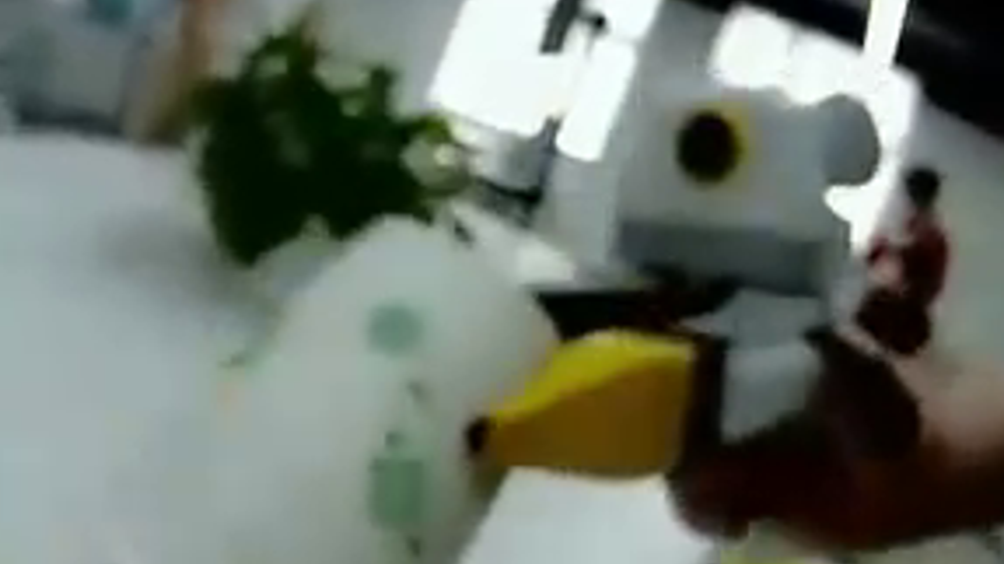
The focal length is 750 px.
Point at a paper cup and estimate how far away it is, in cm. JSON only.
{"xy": [323, 495], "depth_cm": 10.3}
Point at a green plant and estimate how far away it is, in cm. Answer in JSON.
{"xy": [309, 138], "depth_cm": 75.9}
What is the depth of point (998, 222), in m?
3.738
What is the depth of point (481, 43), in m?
5.405
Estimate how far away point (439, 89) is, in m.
5.570
